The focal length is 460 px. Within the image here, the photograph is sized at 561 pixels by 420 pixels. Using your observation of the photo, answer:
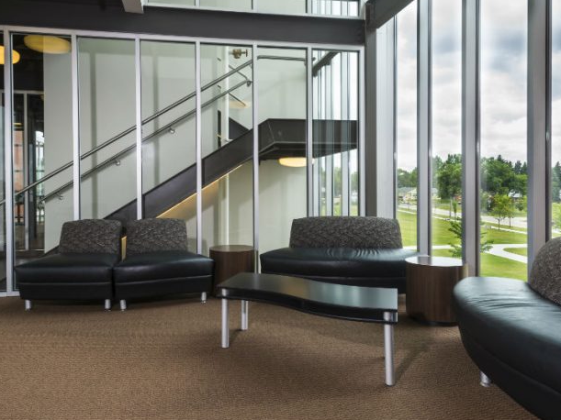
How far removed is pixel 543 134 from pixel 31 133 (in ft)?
17.2

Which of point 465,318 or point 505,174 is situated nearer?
point 465,318

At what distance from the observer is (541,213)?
11.9 feet

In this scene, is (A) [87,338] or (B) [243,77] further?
(B) [243,77]

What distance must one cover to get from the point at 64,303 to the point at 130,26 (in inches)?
129

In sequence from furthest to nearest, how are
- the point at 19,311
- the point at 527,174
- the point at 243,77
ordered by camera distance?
the point at 243,77 > the point at 19,311 > the point at 527,174

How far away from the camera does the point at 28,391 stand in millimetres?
2613

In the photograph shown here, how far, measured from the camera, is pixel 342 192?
6295mm

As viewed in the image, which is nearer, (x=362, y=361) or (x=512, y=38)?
(x=362, y=361)

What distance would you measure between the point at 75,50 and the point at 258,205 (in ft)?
9.33

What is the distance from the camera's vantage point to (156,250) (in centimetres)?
510

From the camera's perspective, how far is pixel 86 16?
5379 millimetres

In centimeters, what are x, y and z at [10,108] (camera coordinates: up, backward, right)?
(115, -521, -307)

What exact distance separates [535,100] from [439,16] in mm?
1836

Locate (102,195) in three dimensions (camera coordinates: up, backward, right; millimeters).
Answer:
(172, -5537, -2153)

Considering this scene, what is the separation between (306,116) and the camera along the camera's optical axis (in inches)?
238

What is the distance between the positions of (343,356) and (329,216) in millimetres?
2592

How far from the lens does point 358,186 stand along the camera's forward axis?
6.24m

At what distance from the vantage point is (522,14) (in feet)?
12.7

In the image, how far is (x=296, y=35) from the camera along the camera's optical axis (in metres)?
5.95

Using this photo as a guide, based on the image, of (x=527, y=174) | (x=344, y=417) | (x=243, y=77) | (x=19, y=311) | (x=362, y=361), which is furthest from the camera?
(x=243, y=77)

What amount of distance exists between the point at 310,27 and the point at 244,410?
498 cm

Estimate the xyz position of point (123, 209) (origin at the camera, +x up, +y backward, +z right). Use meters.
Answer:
(0.01, -5.58, -1.91)
